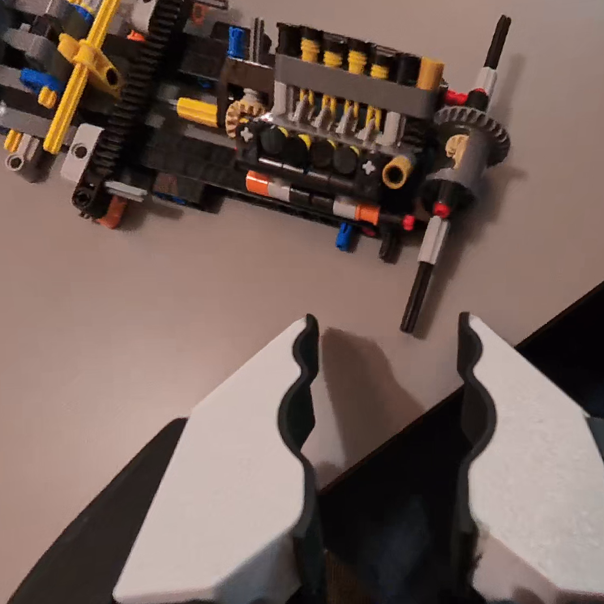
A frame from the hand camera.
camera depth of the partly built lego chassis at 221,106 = 7 inches
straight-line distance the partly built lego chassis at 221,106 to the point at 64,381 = 4 inches
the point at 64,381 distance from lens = 7 inches
